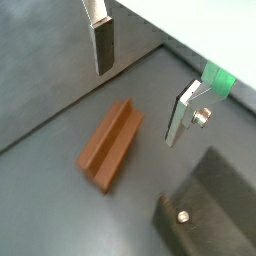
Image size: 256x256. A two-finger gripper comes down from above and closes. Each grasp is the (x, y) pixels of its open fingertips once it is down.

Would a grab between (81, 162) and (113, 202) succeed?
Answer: No

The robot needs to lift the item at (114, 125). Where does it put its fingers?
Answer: [[97, 139], [139, 164]]

